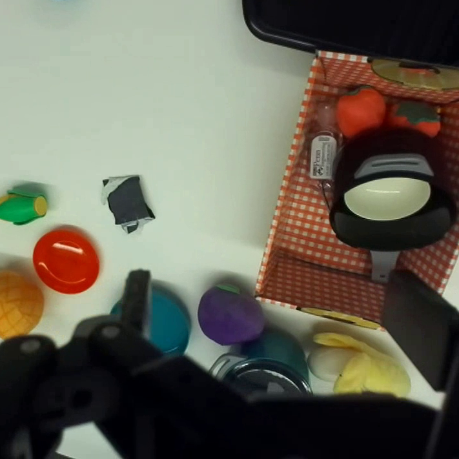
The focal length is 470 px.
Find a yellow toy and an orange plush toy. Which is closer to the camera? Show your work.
Yellow toy: pixel (346, 363), depth ≈ 56.6 cm
Orange plush toy: pixel (361, 104), depth ≈ 47.3 cm
Depths: 47.3 < 56.6
Closer to the camera: orange plush toy
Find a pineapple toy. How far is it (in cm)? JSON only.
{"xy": [6, 299], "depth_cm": 62.1}
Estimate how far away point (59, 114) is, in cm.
60.8
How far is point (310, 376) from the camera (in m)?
0.621
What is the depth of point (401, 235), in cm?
46.8
